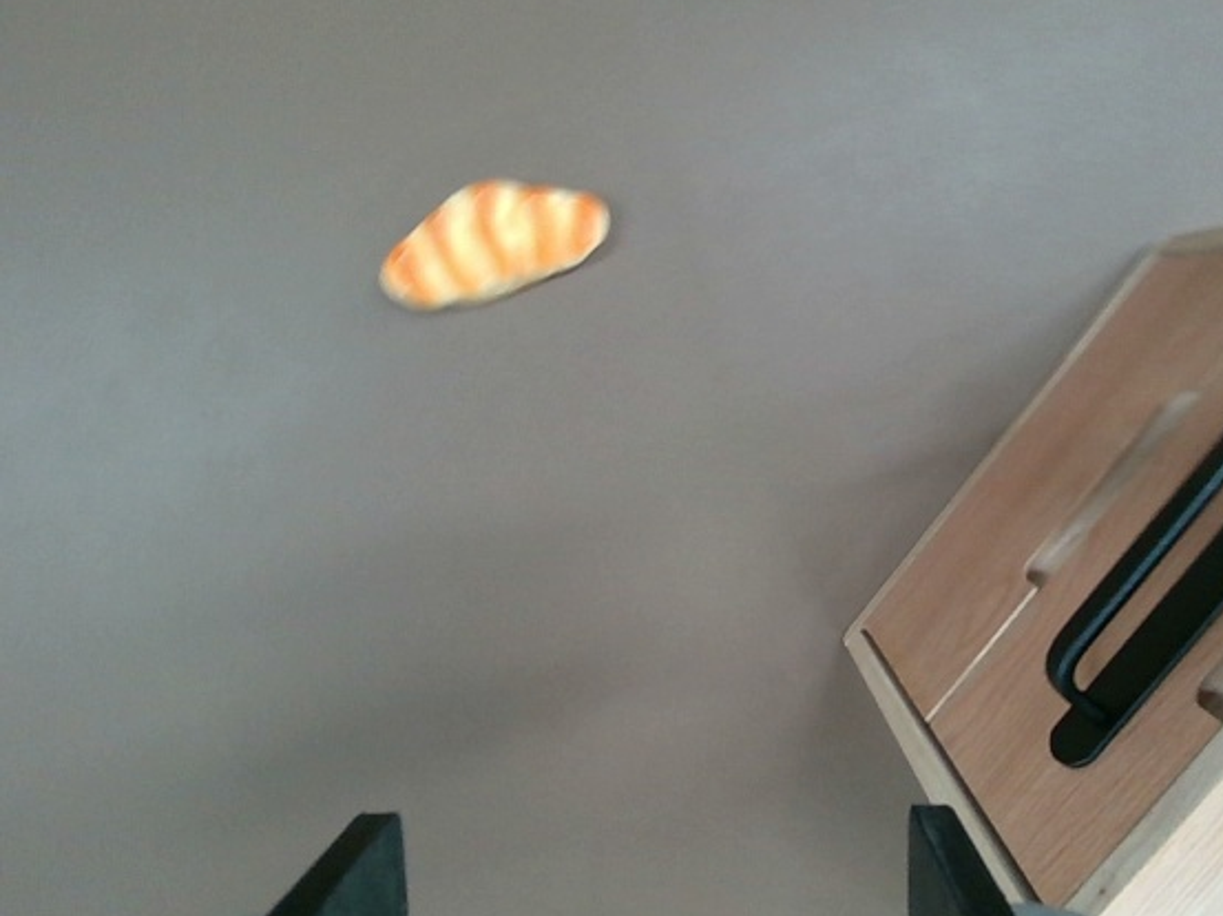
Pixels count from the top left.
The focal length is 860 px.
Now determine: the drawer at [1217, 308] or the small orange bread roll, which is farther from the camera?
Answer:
Of the pair the drawer at [1217, 308] and the small orange bread roll, the one farther out is the small orange bread roll.
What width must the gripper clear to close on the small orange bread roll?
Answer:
The physical width of the small orange bread roll comes out to 6.4cm.
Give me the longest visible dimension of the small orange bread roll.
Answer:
At full length, the small orange bread roll measures close to 14.0cm.
